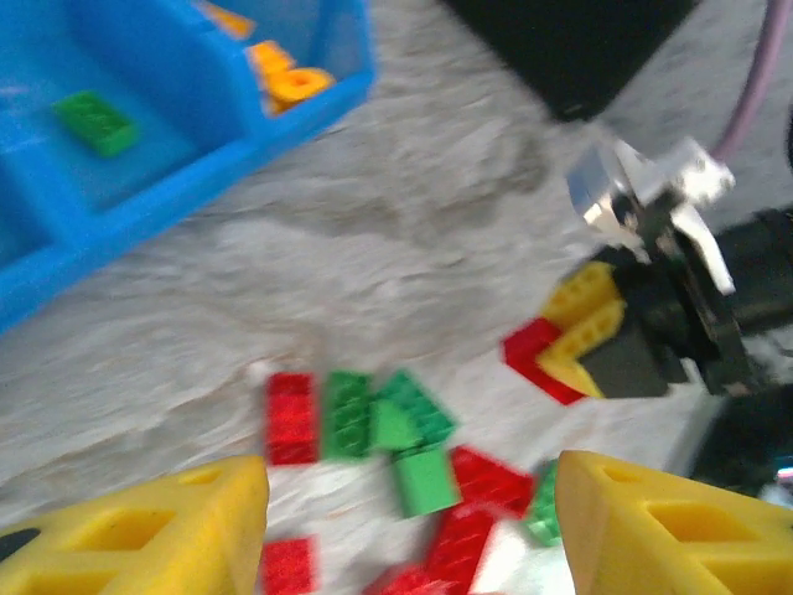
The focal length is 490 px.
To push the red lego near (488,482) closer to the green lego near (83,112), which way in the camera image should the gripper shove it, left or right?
left
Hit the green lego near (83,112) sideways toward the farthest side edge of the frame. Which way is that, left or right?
right
